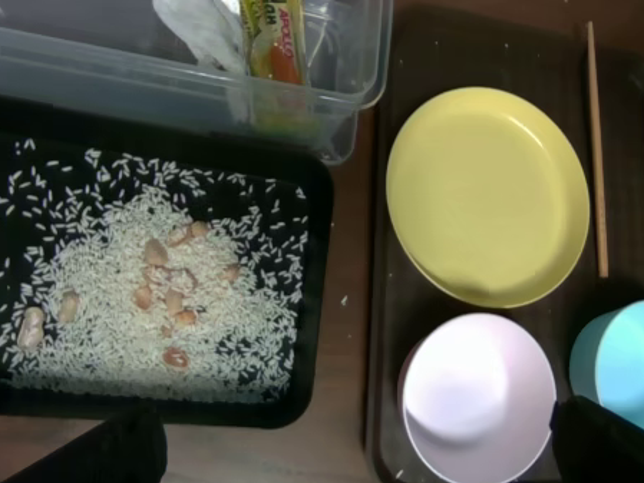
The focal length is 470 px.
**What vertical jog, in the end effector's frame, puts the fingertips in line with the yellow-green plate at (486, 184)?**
0.047 meters down

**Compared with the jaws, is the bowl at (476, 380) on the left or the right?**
right

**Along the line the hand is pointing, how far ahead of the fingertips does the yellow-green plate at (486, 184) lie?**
0.317 meters

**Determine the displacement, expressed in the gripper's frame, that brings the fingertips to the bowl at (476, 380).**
0.097 meters right, 0.177 meters down, 0.218 meters forward

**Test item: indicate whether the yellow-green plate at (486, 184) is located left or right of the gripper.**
right

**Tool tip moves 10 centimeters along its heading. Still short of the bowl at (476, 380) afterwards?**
yep

